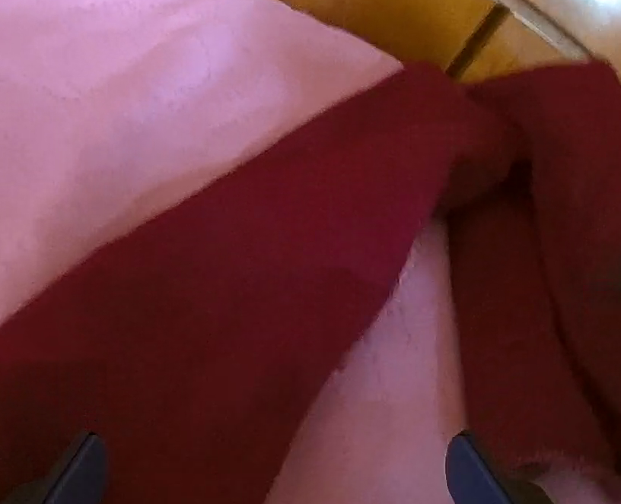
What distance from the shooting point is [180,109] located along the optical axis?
239 millimetres

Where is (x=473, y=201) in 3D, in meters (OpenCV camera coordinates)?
(0.098, -0.032, 0.268)

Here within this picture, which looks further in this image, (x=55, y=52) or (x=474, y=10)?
(x=474, y=10)

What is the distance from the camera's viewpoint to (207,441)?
0.13 metres

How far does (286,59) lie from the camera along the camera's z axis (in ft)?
1.07

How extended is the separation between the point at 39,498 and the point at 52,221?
0.12 meters

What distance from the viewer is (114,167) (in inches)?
7.64

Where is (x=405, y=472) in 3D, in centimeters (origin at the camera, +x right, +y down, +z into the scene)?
(3.6, 8.1, 15.6)

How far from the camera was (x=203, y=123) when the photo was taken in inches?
9.44

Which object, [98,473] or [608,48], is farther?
[608,48]

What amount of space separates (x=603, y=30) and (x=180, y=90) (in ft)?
1.54

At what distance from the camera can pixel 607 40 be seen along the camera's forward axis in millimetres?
417

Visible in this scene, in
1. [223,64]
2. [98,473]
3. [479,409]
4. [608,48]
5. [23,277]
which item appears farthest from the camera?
[608,48]

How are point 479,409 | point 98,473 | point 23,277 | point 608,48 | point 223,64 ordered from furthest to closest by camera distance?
point 608,48
point 223,64
point 479,409
point 23,277
point 98,473

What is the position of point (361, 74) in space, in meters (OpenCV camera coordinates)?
(0.043, -0.148, 0.364)

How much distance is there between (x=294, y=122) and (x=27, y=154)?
6.11 inches

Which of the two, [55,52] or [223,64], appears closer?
[55,52]

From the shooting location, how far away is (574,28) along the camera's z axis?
0.42 metres

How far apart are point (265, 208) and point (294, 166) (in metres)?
0.03

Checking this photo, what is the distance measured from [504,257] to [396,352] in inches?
3.66

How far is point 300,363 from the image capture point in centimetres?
16.2

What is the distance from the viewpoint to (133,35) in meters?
0.27

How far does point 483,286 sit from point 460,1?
1.169 feet
